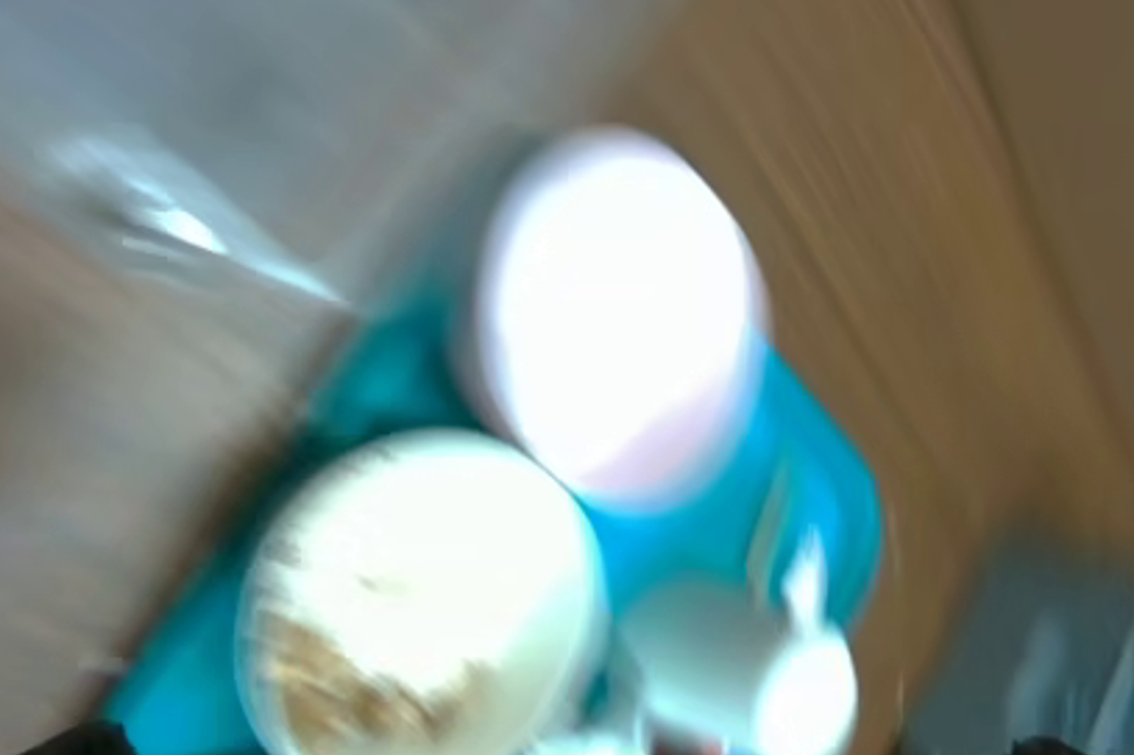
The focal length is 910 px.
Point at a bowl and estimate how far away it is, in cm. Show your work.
Location: (430, 553)
Edge pixels: (241, 629), (602, 596)
Size in pixels = sqrt((602 - 241)^2 + (629 - 596)^2) = 363 px
Actual size ≈ 12.2 cm
Depth = focal length * actual size / size in pixels = 910 * 12.2 / 363 = 30.6 cm
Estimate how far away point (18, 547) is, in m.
0.250
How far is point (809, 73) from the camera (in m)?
0.413
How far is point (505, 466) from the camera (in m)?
0.290
